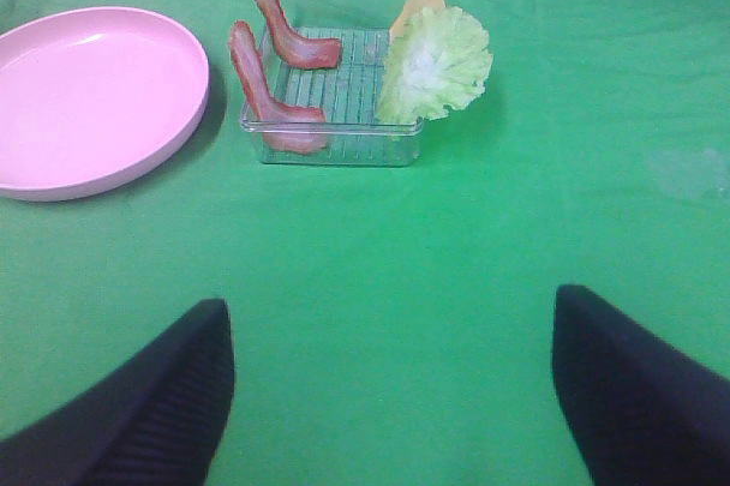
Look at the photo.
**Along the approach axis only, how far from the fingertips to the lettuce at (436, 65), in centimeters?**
Measured along the approach axis, the fingertips are short of the lettuce at (436, 65) by 34.4 cm.

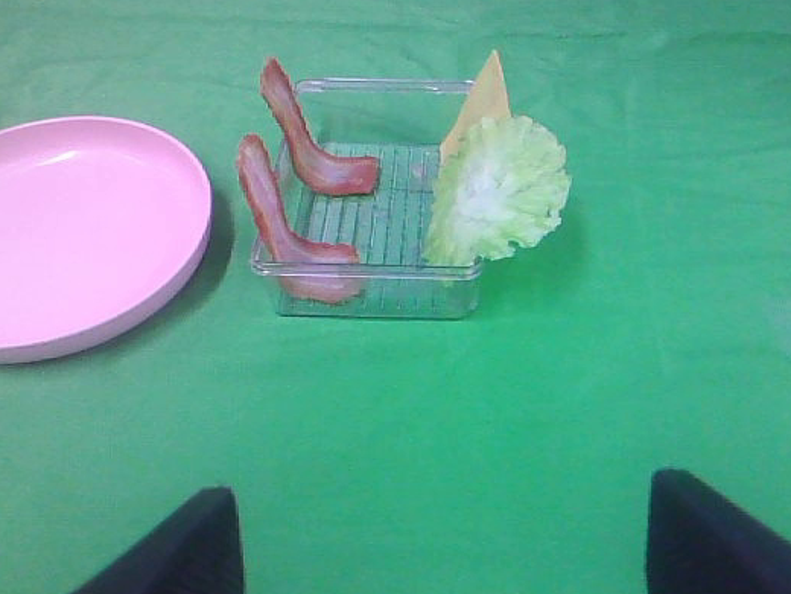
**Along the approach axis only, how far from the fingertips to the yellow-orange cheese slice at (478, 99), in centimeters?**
Measured along the approach axis, the fingertips are short of the yellow-orange cheese slice at (478, 99) by 42.4 cm.

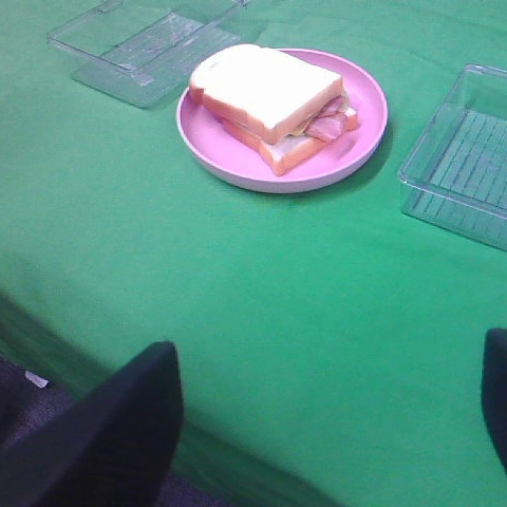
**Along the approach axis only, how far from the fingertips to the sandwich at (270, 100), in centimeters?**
Measured along the approach axis, the fingertips are short of the sandwich at (270, 100) by 39.8 cm.

